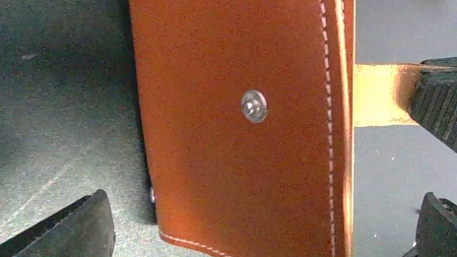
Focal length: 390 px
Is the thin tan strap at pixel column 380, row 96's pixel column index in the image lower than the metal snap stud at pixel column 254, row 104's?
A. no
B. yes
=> A
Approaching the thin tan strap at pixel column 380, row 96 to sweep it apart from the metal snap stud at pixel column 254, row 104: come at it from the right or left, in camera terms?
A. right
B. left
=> B
